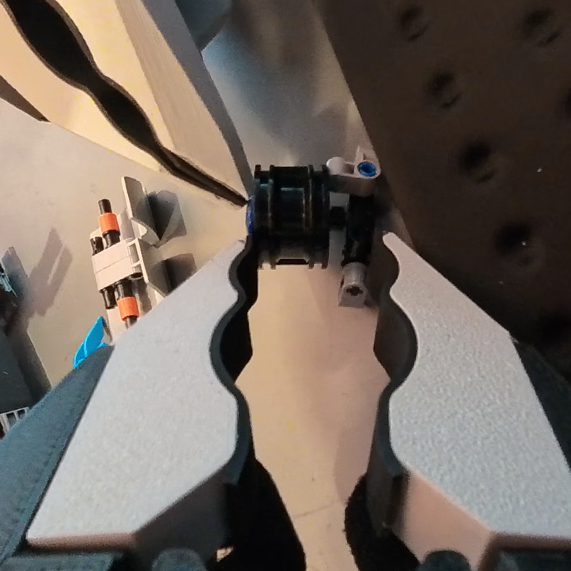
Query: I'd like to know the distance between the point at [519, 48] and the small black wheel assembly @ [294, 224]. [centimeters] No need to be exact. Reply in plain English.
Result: Estimated: 7 centimeters.
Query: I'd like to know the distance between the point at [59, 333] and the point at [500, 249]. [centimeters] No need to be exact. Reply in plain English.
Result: Estimated: 22 centimeters.
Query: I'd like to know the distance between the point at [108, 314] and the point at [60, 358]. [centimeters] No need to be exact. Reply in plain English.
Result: Estimated: 5 centimeters.
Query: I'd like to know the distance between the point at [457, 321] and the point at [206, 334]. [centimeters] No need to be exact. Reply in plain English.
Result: Estimated: 5 centimeters.
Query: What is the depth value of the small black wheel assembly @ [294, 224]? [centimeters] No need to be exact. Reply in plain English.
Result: Close to 14 centimeters.
